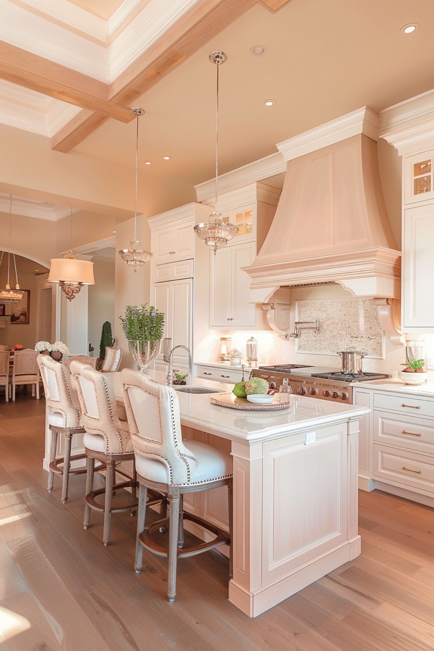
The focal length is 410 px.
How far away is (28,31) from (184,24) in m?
1.38

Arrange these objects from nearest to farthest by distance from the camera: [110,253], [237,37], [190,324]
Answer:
[237,37]
[190,324]
[110,253]

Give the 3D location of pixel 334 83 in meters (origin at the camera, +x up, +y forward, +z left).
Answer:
(2.02, 3.44, -0.98)

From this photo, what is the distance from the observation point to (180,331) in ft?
17.8

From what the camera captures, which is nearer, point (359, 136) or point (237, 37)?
point (237, 37)

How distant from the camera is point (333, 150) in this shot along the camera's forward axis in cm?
407

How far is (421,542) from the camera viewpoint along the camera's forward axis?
2.64 metres

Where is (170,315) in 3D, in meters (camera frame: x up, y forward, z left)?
(0.13, 5.57, 0.63)

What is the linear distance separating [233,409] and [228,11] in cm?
242

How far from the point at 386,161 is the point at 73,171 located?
3.59m

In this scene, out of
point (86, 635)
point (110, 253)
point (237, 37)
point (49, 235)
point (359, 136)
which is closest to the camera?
point (86, 635)

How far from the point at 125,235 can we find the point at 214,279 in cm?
170

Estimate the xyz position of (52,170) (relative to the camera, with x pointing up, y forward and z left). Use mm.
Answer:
(1842, 4922, 1958)

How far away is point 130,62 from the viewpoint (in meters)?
3.36

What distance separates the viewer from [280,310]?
482 cm

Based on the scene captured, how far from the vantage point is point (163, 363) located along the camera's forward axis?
19.1ft

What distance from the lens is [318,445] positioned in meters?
2.21

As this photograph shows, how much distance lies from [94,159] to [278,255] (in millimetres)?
2753

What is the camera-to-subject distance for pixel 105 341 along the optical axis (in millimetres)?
10312

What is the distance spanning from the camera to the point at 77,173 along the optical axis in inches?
201

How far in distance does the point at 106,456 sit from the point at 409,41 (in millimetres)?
3530

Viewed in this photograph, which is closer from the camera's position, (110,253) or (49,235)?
(49,235)

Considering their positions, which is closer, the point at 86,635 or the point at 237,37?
the point at 86,635
